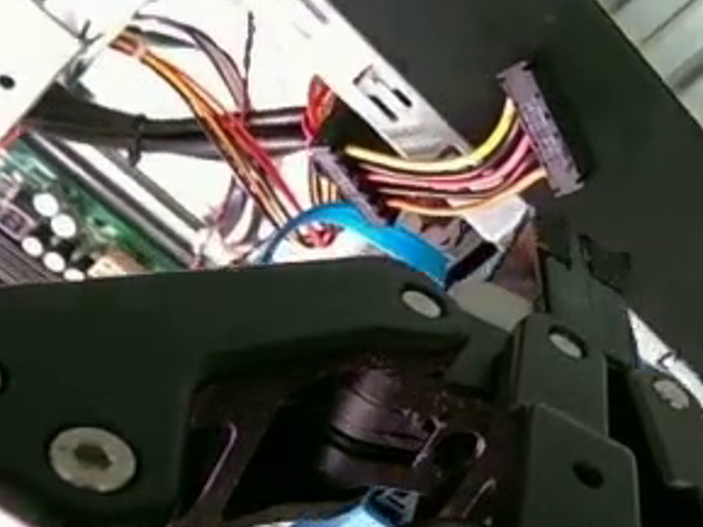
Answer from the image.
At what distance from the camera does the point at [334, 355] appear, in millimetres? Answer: Maybe 101 mm.
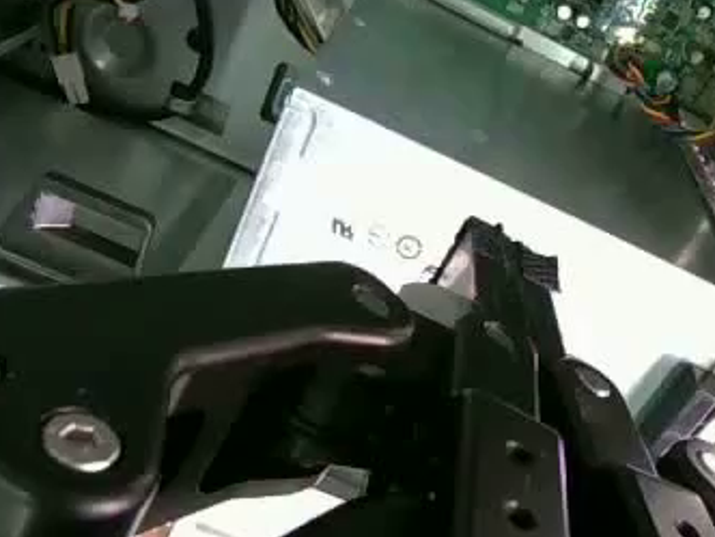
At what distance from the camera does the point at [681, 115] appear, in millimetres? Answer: Maybe 327 mm.
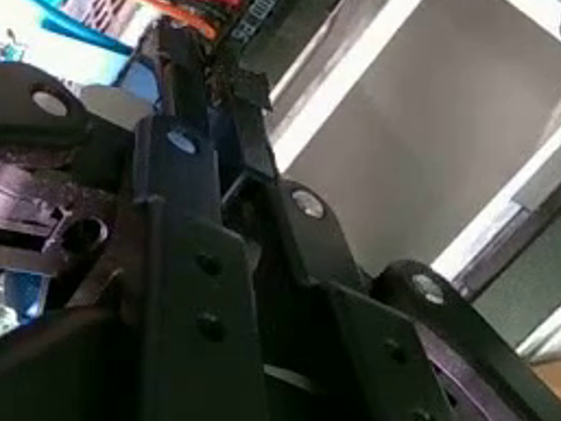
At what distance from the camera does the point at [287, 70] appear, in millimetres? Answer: Maybe 177 mm.
